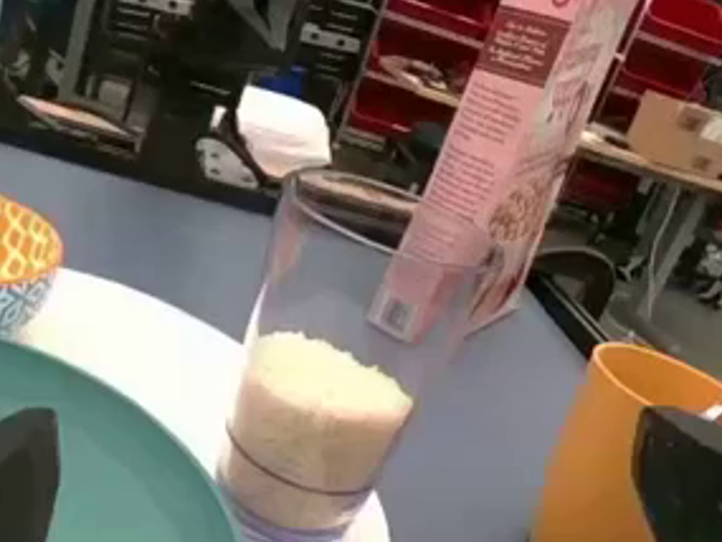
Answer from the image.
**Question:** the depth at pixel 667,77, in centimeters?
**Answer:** 454 centimeters

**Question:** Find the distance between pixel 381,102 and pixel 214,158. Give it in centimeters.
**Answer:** 300 centimeters

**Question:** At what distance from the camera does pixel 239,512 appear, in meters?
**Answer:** 0.31 meters

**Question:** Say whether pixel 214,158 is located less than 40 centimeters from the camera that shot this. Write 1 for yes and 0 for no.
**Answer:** 0

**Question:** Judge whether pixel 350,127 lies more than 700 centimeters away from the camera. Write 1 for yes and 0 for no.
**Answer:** 0

